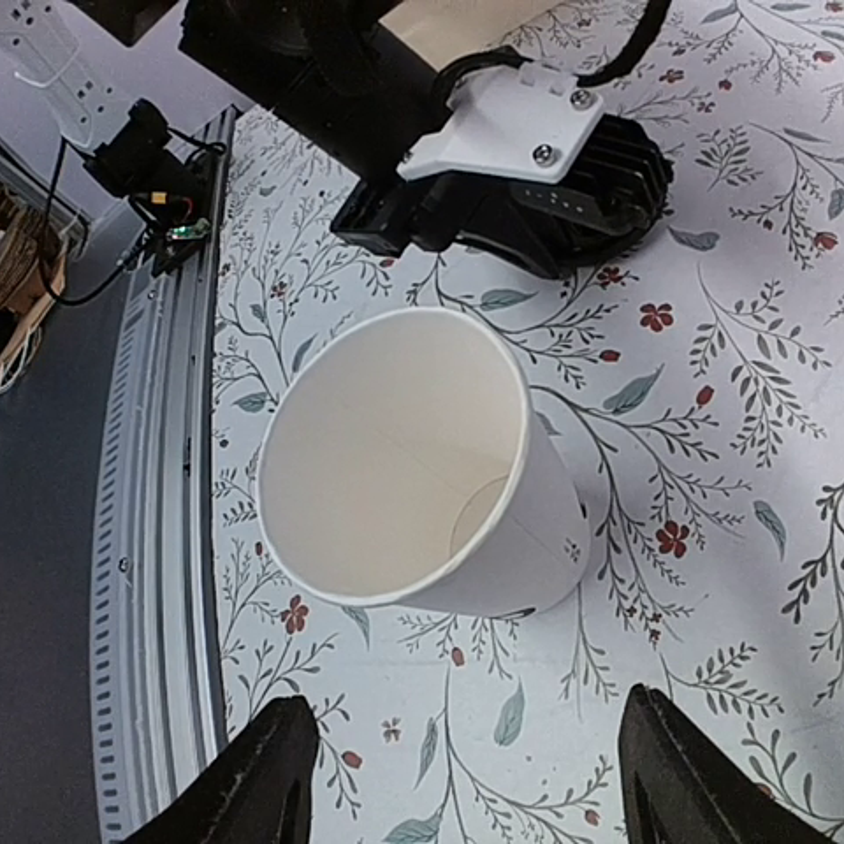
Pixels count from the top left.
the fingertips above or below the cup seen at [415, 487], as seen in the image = Below
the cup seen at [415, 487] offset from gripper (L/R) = Left 1.6 centimeters
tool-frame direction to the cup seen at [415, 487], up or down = Down
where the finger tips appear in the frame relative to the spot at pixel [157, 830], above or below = Above
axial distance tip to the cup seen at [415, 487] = 13.6 centimeters
